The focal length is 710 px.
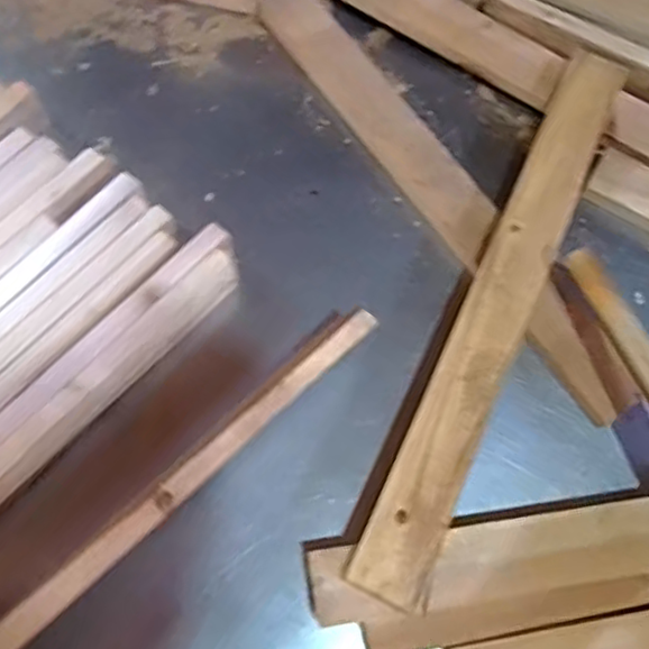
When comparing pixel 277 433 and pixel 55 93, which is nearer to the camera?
pixel 277 433

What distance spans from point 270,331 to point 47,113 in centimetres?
29.1

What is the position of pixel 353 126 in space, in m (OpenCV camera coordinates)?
(0.026, -0.177, 0.627)

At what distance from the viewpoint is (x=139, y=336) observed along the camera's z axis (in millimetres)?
530

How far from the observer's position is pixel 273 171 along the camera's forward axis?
64.2 centimetres

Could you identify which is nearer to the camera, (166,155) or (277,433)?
(277,433)

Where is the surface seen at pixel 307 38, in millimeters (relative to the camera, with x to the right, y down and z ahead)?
(-17, -271, 661)

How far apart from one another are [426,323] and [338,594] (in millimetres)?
225

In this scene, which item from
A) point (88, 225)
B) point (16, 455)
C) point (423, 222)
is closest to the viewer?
point (16, 455)

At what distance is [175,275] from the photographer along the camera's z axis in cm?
54.5

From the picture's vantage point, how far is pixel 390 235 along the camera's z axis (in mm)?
628

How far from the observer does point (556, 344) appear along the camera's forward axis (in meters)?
0.578

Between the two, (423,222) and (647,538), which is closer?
(647,538)

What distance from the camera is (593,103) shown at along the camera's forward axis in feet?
2.027

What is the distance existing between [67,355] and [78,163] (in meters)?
0.164

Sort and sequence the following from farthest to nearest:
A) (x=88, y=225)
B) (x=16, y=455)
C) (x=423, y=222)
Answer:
(x=423, y=222) > (x=88, y=225) > (x=16, y=455)

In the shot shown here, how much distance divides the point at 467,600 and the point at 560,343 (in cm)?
21.4

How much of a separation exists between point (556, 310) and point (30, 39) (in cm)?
54.9

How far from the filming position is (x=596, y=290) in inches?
20.87

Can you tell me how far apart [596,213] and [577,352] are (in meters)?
0.137

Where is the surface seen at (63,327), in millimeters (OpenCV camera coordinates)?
(-195, 2, 526)

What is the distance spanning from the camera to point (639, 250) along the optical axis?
62.8cm

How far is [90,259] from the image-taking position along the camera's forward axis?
0.547 meters
